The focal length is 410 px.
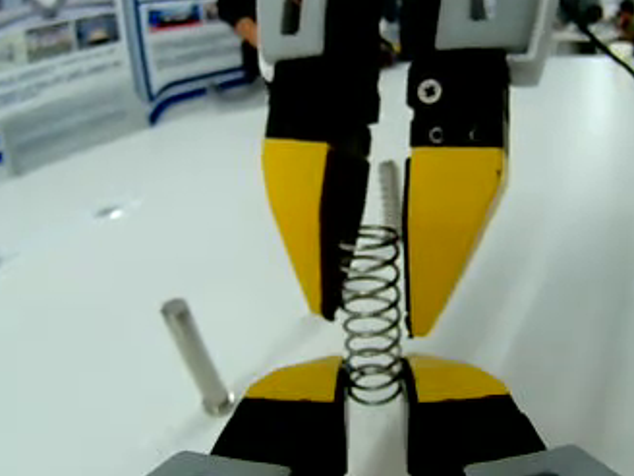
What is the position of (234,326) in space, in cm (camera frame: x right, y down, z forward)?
(-4.8, 5.2, 23.4)

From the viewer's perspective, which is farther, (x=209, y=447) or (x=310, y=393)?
(x=209, y=447)

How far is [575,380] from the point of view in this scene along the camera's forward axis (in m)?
0.147

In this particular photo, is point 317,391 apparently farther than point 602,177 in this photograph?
No

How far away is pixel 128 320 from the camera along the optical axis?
250 mm

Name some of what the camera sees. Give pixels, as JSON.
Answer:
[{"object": "spring", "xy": [375, 314]}]

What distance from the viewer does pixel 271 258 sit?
0.983ft

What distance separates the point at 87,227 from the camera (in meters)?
0.414

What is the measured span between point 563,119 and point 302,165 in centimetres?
56.0

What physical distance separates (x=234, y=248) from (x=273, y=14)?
23.7cm

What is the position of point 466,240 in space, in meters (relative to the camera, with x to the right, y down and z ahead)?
(0.032, 0.001, 0.084)

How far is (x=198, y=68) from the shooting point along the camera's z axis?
230.4 centimetres

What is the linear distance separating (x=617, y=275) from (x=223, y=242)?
288mm

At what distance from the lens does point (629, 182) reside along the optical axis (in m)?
0.288

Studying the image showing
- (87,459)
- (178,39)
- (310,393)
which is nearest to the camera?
(310,393)

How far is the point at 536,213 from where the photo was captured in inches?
11.08

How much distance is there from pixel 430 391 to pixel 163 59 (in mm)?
2471

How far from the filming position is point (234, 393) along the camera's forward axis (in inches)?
7.32
